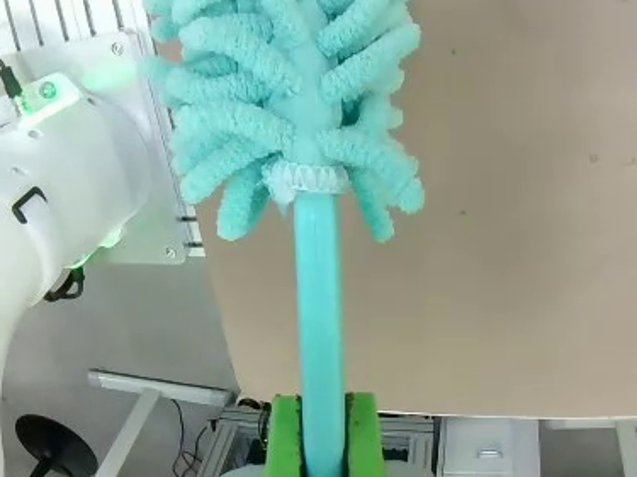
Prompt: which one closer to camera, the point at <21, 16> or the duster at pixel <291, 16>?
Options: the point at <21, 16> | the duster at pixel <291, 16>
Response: the duster at pixel <291, 16>

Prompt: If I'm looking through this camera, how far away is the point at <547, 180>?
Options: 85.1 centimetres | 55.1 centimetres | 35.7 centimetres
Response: 35.7 centimetres

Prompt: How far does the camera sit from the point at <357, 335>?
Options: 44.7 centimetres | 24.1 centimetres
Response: 44.7 centimetres

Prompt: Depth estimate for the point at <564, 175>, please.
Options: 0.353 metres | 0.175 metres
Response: 0.353 metres

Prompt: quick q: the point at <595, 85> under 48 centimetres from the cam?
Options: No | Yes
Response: Yes

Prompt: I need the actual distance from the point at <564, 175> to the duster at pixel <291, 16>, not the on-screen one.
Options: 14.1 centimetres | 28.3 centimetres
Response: 28.3 centimetres

